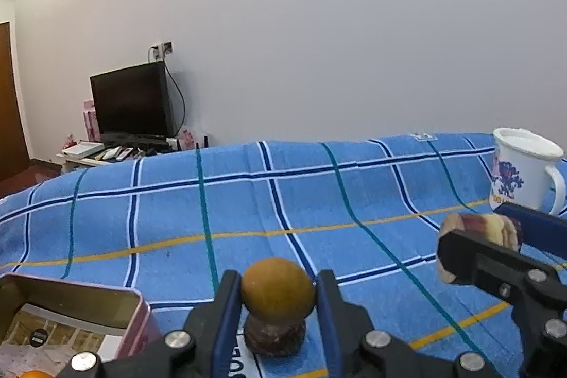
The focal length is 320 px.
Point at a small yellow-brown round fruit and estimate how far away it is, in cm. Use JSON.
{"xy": [277, 290], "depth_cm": 10.7}
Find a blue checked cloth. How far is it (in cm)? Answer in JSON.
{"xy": [157, 225], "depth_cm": 30.1}
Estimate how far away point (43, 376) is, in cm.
12.3
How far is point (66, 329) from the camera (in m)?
0.189
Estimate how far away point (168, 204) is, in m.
0.321
